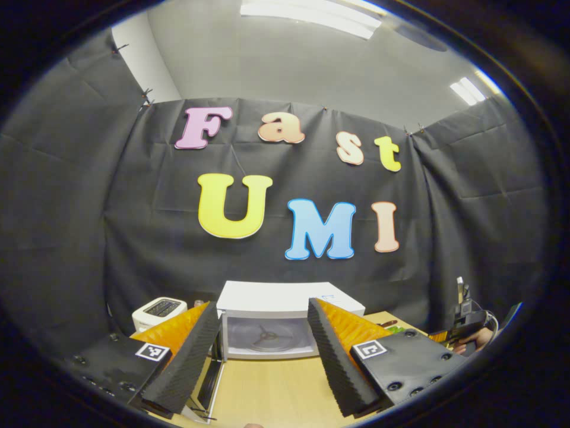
Q1. From this vantage point, how far off is the spot at column 277, row 343? (in inches)
A1. Approximately 20.8 inches.

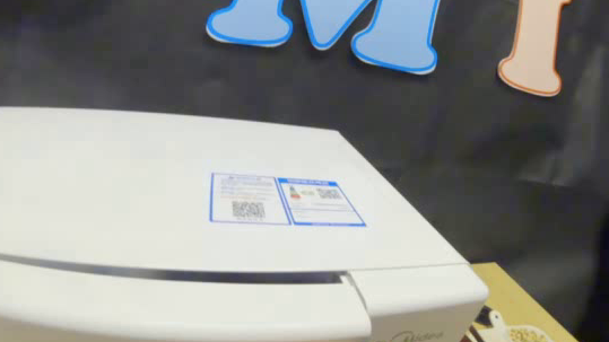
Q2. From this vantage point, how far off is the spot at column 109, row 68? (in inches)
A2. Approximately 17.1 inches.

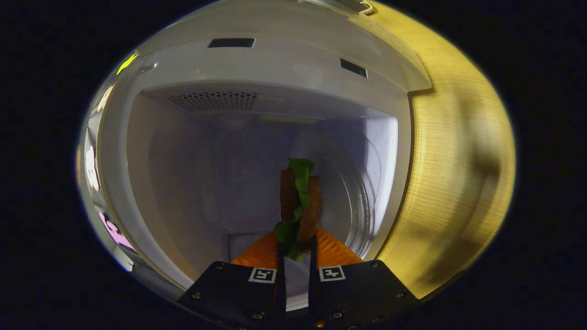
Q3. From this vantage point, how far off is the spot at column 391, row 187? (in inches)
A3. Approximately 4.3 inches.

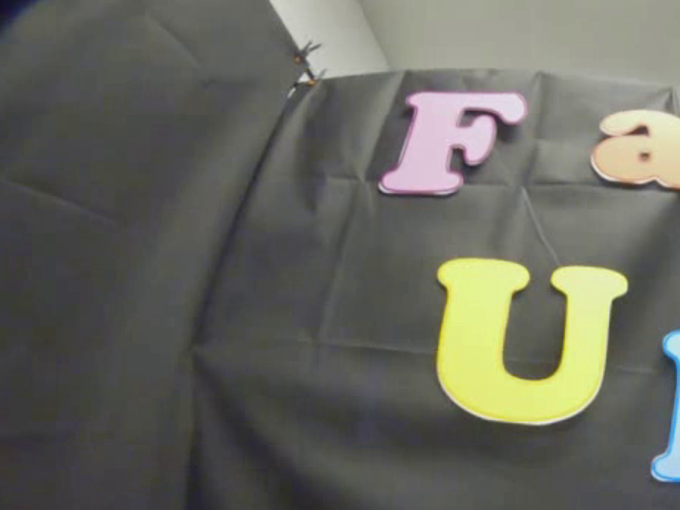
Q4. From this vantage point, how far off is the spot at column 640, row 338? (in inches)
A4. Approximately 27.8 inches.

